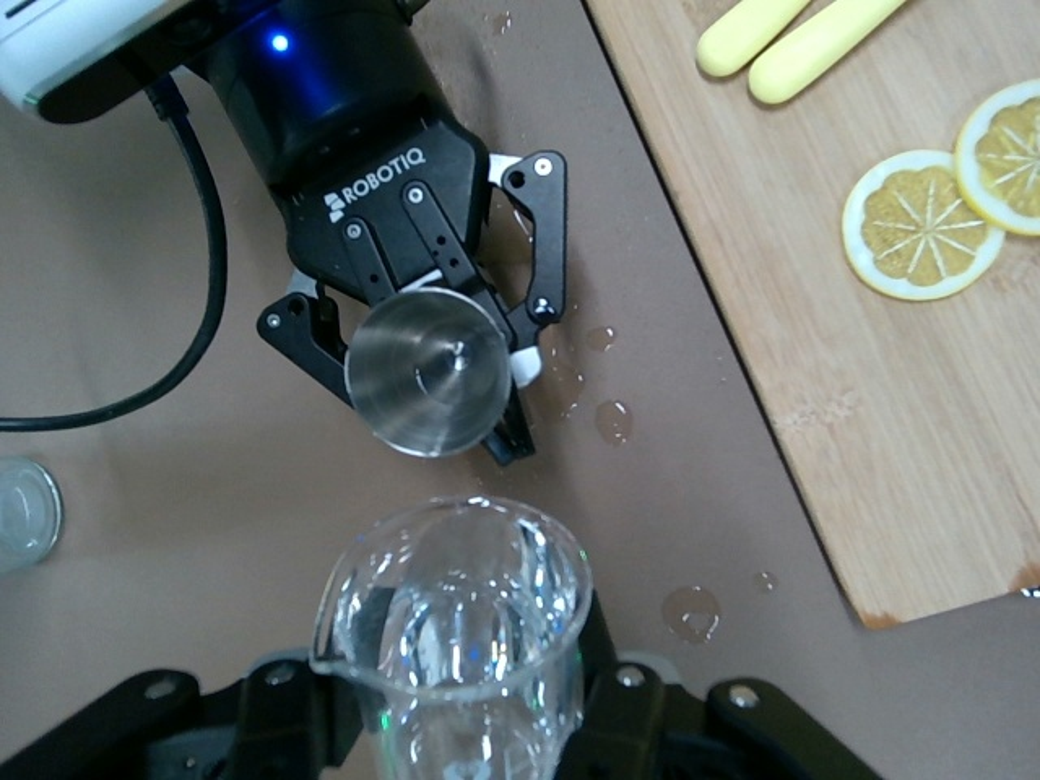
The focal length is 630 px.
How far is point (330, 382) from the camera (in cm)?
20.6
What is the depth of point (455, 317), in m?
0.171
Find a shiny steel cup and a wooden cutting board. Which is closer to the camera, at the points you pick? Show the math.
Shiny steel cup: pixel (428, 356), depth ≈ 17.8 cm
Wooden cutting board: pixel (904, 405), depth ≈ 25.3 cm
Comparison: 17.8 < 25.3
Closer: shiny steel cup
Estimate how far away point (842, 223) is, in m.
0.256
